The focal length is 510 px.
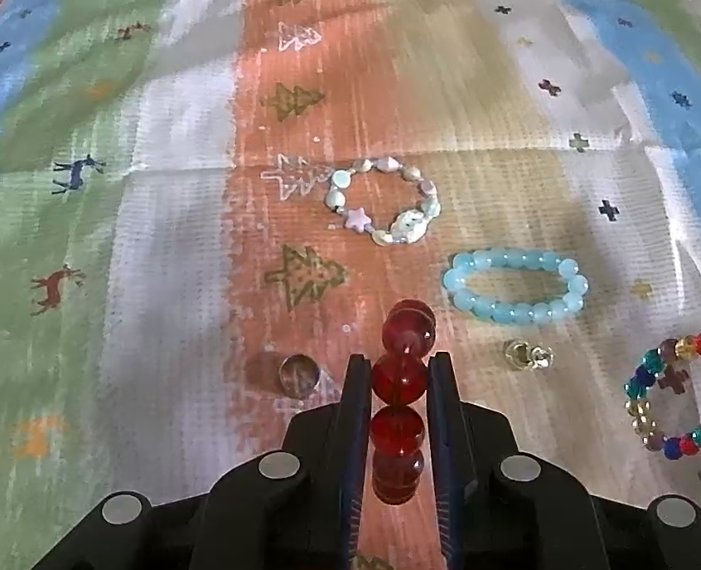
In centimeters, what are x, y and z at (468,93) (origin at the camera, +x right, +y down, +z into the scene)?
(8.2, -13.5, 33.5)

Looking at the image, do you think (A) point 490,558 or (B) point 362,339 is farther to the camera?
(B) point 362,339

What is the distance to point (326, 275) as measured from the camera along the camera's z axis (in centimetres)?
26.5

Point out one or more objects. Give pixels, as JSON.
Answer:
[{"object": "multicoloured bracelet", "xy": [686, 392]}, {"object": "light blue bead bracelet", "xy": [511, 286]}, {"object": "pale shell-and-star bracelet", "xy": [385, 202]}, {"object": "red bead bracelet", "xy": [398, 404]}]

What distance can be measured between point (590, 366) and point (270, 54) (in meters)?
0.301

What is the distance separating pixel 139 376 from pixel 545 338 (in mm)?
205

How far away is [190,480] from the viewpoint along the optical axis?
206 mm

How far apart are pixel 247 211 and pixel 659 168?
0.287 m

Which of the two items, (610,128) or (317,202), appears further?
(610,128)

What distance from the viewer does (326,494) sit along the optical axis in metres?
0.078

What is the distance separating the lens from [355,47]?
35.8 cm

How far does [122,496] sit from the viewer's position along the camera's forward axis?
73 millimetres

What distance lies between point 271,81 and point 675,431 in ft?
1.104

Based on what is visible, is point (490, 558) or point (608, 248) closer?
point (490, 558)

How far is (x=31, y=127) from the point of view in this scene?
301 millimetres

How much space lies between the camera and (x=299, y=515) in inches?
2.93

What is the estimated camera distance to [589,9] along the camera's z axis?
41.6cm

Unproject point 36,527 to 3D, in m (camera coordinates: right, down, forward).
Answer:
(-0.147, 0.114, 0.184)
